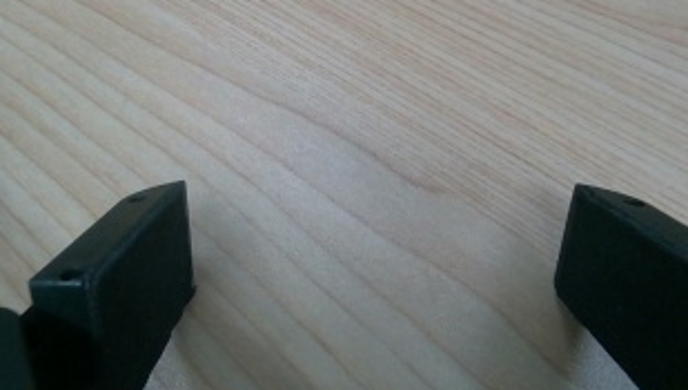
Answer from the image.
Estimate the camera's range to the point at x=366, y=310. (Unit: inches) about 3.9 inches
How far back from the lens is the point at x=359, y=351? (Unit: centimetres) about 9.5 centimetres
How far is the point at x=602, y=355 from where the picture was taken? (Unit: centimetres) about 9.7 centimetres
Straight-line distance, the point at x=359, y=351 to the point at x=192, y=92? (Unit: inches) about 3.0 inches
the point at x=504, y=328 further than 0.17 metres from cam nope
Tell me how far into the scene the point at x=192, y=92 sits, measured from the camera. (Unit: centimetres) about 12.4 centimetres
